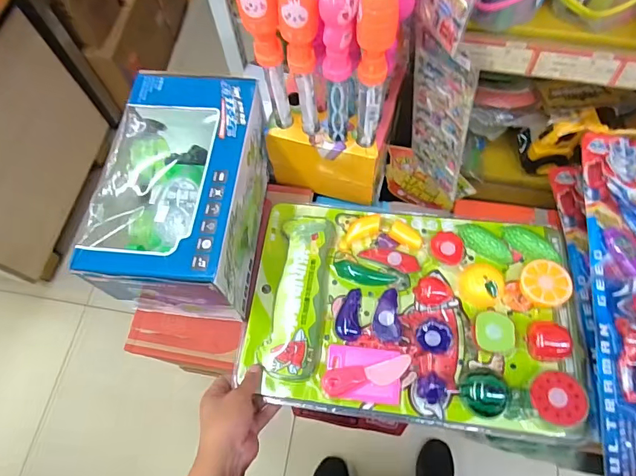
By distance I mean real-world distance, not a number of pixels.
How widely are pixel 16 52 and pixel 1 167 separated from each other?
0.334 metres

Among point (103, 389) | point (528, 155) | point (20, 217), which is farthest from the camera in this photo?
point (103, 389)

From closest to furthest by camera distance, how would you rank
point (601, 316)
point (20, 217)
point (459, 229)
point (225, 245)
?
point (225, 245), point (601, 316), point (459, 229), point (20, 217)

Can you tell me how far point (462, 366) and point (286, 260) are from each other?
0.904ft

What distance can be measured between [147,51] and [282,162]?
4.895ft

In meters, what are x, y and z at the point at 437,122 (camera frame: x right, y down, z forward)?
(0.148, -0.142, 0.525)

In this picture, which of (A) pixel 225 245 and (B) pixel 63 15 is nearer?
(A) pixel 225 245

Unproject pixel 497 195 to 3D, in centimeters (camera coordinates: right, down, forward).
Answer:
(29.4, -7.0, 69.5)

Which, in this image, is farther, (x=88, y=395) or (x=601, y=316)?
(x=88, y=395)

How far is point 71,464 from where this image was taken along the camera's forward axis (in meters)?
1.425

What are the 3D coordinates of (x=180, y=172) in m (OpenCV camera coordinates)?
(-0.181, -0.086, 0.558)

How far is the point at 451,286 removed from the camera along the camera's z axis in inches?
23.26

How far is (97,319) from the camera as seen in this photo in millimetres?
1534

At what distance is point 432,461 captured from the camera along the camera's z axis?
51.35 inches

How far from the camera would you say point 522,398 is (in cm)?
51.3

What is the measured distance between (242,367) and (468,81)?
1.456ft

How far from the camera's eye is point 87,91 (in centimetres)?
154.0

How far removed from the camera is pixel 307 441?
1332 mm

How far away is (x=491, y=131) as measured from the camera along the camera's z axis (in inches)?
25.80

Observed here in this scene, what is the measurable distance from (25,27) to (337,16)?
128.9 centimetres

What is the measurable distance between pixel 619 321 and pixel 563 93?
0.340m

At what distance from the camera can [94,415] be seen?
1489 millimetres

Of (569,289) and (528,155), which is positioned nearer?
(569,289)
